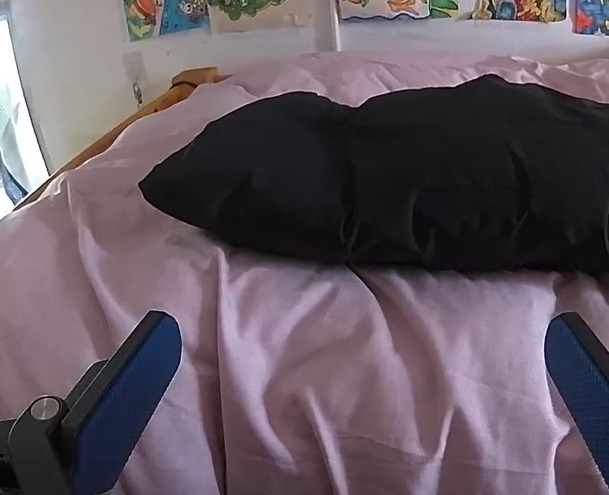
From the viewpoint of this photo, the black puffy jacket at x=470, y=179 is 0.23 m away.
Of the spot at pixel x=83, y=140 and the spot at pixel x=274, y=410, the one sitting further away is the spot at pixel x=83, y=140.
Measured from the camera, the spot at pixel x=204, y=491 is 0.25 m away.
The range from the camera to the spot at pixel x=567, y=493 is 0.17 m.
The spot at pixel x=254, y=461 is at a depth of 0.24 m.
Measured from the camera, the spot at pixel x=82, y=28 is 0.93 m away.
